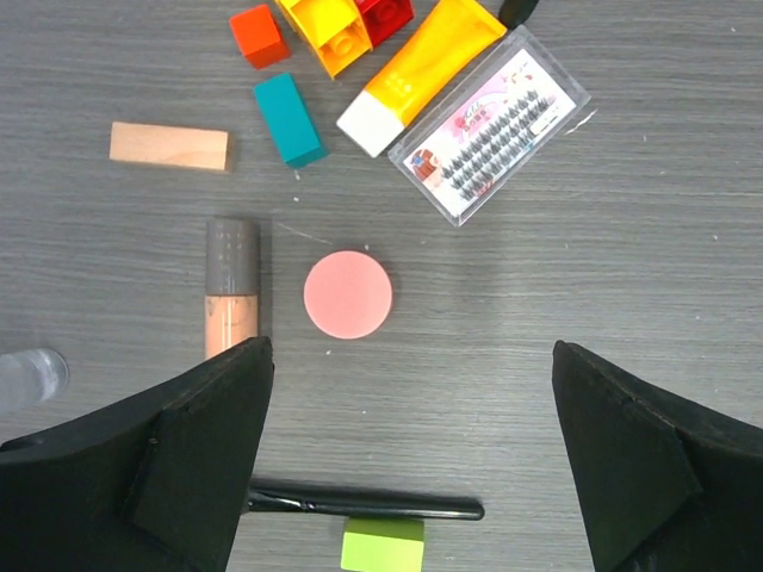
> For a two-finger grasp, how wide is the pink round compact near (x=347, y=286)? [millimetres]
54 mm.
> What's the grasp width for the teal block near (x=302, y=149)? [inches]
1.0 in.
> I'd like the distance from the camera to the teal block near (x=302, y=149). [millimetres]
310 mm.
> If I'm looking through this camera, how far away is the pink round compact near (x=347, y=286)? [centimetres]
32.0 cm.
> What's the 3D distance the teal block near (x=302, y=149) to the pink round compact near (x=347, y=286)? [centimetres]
8.7 cm.
